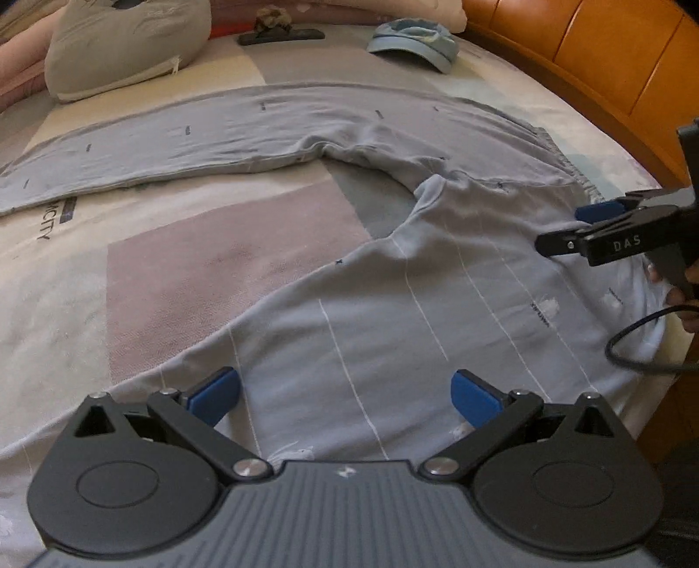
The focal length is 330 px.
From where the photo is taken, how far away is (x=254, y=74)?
348mm

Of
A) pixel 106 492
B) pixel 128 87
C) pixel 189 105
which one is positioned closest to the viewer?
pixel 106 492

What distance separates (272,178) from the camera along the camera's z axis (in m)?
0.232

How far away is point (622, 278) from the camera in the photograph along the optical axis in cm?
23.2

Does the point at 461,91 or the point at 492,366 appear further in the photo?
the point at 461,91

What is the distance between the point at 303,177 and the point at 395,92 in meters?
0.223

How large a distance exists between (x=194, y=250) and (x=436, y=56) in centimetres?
53.1

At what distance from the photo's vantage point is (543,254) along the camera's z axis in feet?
0.723

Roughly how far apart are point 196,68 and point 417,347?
19.19 inches

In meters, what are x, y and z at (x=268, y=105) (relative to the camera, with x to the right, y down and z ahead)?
(-0.082, -0.201, 0.297)

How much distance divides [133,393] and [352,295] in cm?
12.6

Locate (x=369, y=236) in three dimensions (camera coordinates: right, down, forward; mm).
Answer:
(16, -39, 209)

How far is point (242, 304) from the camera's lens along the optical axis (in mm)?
170

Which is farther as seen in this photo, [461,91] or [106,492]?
[461,91]

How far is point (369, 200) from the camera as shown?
0.228 meters

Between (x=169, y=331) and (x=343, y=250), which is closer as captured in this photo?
(x=169, y=331)

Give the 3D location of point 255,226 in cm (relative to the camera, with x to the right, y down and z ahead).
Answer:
(-5.8, -4.4, 20.2)

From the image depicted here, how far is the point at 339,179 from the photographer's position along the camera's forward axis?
0.237m

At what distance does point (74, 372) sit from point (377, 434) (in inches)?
6.51

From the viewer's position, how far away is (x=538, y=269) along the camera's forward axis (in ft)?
0.698

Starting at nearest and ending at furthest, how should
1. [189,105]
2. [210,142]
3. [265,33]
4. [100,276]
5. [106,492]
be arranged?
[106,492] → [100,276] → [210,142] → [189,105] → [265,33]

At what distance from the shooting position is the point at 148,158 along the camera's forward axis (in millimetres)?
233

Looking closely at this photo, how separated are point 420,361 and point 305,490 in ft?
0.386
